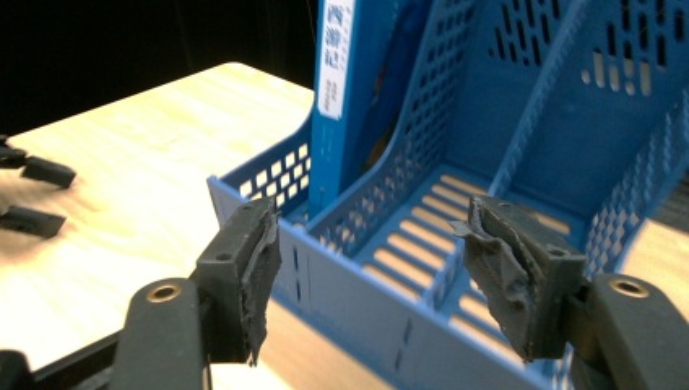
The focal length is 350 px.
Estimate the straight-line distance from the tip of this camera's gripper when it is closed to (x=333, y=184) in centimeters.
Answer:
17.5

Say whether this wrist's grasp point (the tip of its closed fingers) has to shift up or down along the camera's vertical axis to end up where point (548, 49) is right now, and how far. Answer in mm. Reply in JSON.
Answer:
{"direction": "up", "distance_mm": 131}

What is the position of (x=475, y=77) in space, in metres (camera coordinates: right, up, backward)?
(0.131, 0.117, -0.352)

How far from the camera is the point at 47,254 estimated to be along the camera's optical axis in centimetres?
30.7

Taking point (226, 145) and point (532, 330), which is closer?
point (532, 330)

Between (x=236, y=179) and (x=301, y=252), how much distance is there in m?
0.10

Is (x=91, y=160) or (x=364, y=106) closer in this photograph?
(x=364, y=106)

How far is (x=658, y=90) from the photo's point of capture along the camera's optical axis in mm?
278

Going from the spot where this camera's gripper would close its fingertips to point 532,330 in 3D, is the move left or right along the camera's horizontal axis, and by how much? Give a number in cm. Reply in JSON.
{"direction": "right", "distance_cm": 3.0}

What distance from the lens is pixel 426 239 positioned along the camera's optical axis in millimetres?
337

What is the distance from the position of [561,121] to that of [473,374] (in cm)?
25.9

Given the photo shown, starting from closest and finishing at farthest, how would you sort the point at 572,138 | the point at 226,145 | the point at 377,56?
the point at 377,56 → the point at 572,138 → the point at 226,145

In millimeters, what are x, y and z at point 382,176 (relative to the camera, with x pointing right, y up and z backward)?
(32, 15, -297)

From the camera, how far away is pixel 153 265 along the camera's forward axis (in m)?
0.30

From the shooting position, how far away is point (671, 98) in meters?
0.28

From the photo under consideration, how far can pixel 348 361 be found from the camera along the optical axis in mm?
250

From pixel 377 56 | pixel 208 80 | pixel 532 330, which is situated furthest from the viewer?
pixel 208 80

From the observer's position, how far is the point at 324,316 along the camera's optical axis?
24.5cm

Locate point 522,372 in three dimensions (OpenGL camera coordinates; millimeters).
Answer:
(80, -80, -158)

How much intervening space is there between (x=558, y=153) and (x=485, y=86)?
0.318ft

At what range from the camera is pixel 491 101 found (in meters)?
0.36

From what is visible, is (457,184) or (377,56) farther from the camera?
(457,184)

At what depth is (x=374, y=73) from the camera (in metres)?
0.26

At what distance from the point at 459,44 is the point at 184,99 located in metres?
0.40

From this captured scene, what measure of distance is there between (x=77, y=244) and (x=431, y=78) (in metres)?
0.34

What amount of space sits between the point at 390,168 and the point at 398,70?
0.08 m

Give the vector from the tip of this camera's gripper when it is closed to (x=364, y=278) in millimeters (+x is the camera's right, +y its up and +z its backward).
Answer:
(3, -39, -79)
